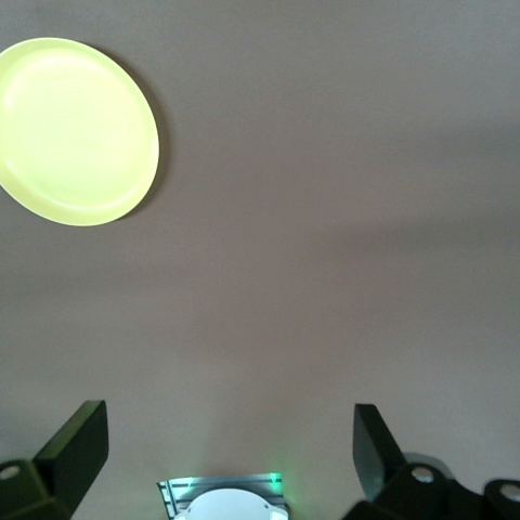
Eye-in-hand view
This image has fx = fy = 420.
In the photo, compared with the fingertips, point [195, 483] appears lower.
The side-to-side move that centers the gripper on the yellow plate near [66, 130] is 19cm to the left.
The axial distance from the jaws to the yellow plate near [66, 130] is 30cm.
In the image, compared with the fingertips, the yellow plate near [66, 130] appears higher.
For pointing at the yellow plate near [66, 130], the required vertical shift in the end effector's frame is up.
